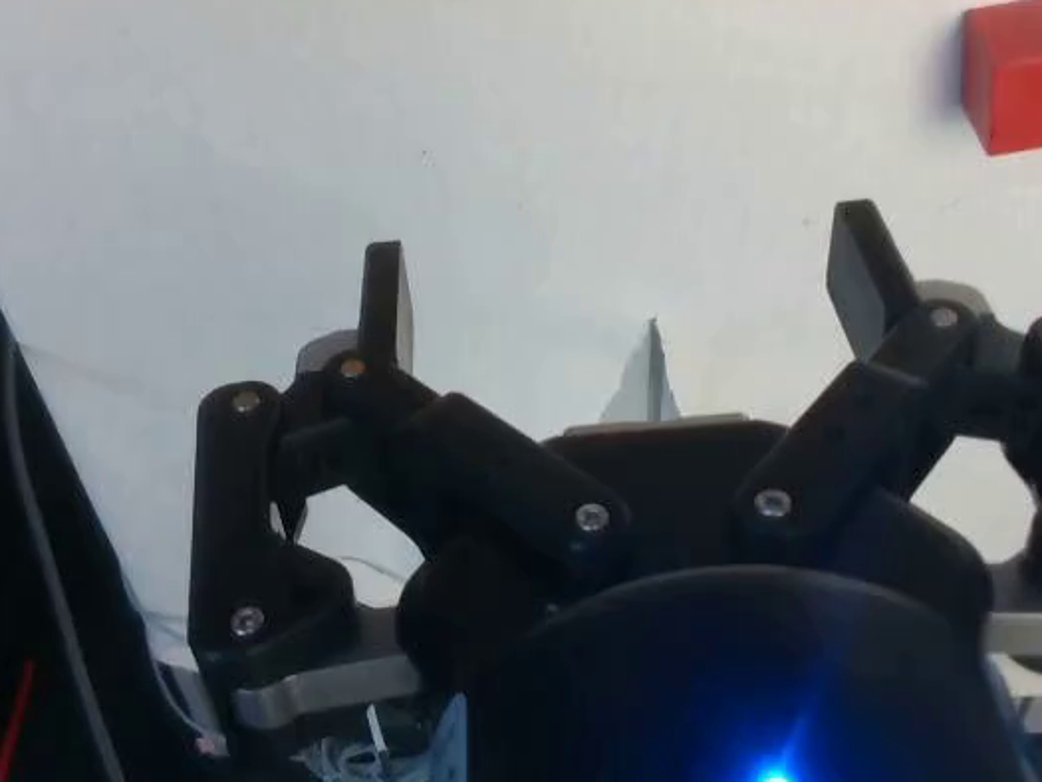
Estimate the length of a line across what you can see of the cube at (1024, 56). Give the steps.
Real size ≈ 6.7 cm
Edges: (1015, 0), (1040, 147)
Size in pixels = sqrt((1040 - 1015)^2 + (147 - 0)^2) = 149 px
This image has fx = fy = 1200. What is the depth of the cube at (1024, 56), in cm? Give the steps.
Depth = focal length * real size / size in pixels = 1200 * 6.7 / 149 = 54.0 cm
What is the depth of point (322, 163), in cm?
62.7
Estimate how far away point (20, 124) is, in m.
0.61
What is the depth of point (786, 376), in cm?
73.4
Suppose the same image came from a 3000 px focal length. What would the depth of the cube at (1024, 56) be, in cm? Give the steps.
Depth = focal length * real size / size in pixels = 3000 * 6.7 / 149 = 134.9 cm
